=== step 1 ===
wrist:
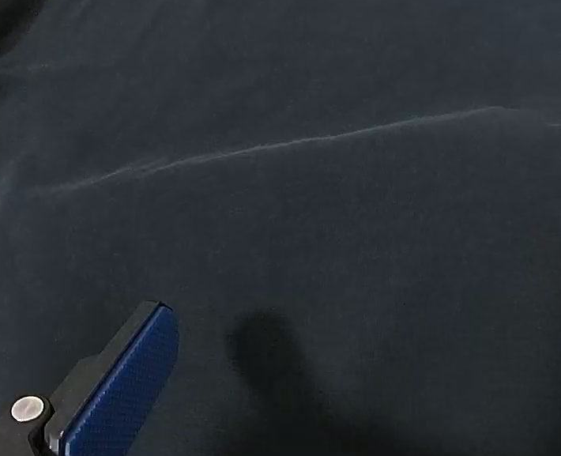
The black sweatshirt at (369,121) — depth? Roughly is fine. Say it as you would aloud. nineteen centimetres
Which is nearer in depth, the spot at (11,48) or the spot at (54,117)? the spot at (54,117)
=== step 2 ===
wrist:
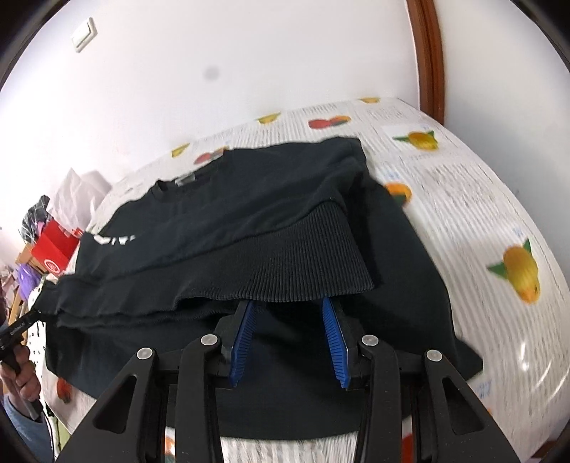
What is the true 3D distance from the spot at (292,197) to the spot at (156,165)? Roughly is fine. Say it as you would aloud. forty-five centimetres
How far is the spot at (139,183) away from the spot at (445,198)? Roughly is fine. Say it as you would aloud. sixty-one centimetres
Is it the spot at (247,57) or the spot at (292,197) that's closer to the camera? the spot at (292,197)
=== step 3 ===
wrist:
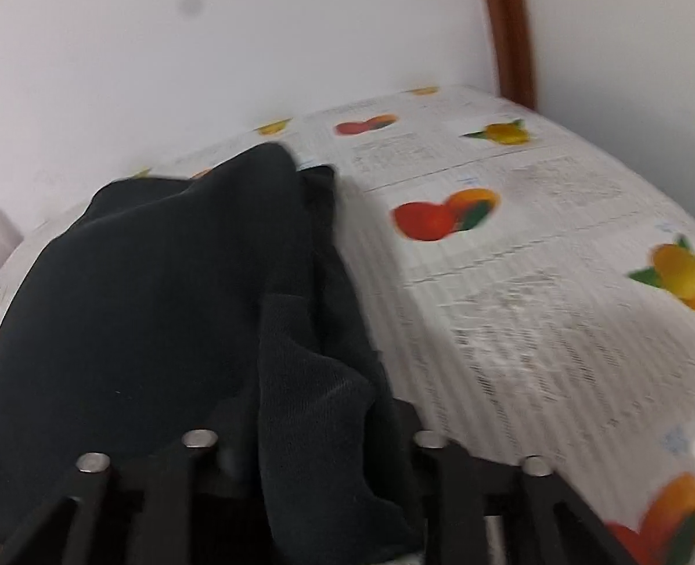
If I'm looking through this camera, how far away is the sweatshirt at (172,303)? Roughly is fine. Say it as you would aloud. fifteen centimetres
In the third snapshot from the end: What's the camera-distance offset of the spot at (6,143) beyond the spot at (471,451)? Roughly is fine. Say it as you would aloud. eleven centimetres
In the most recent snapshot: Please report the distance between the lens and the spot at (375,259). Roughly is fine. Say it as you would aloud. twenty-three centimetres
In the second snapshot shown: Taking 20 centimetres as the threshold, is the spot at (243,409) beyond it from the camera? no
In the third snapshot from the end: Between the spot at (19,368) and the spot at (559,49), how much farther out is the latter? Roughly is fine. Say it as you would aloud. four centimetres
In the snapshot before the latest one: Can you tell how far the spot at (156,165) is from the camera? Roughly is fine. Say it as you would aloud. forty-eight centimetres
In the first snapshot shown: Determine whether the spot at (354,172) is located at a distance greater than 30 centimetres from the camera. no
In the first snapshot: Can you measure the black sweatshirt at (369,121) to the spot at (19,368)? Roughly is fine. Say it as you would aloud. seventeen centimetres
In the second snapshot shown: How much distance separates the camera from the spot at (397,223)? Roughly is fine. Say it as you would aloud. twenty centimetres
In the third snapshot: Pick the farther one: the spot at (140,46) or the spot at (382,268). the spot at (140,46)
